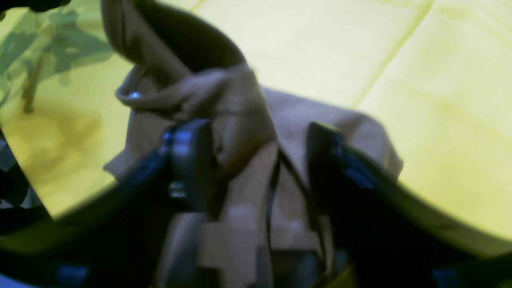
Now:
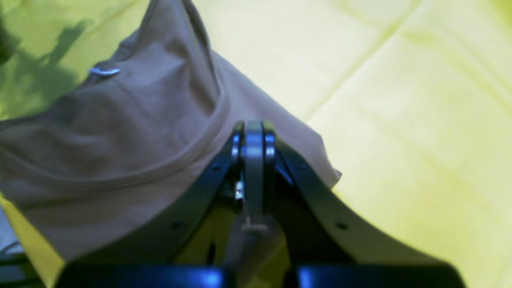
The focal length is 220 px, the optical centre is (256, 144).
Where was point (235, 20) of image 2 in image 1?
[261, 38]
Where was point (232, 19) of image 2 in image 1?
[259, 38]
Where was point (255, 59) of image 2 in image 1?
[286, 70]
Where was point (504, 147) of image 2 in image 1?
out of view
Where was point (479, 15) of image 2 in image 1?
out of view
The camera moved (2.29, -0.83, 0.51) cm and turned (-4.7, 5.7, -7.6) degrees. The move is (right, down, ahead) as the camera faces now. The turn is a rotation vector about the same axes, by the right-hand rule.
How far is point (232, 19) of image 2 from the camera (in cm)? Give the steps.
Match in image 1: (259, 38)
Lens distortion: small
Corrected for the turn = (259, 38) rotated by (4.7, -5.7, 7.6) degrees = (253, 15)
Disparity in x = 253 - 232 = 21 px
Pixels from centre = 253 - 256 = -3 px
Depth = (focal length * move right - pixels from centre * move ahead) / disparity = (220 * 2.29 - (-3) * 0.51) / 21 = (503.8 - (-1.53)) / 21 = 505.33 / 21 = 24.1 cm
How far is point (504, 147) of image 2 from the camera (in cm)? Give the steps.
Match in image 1: out of view, so can't triangulate
Depth by eye: about 22.0 cm
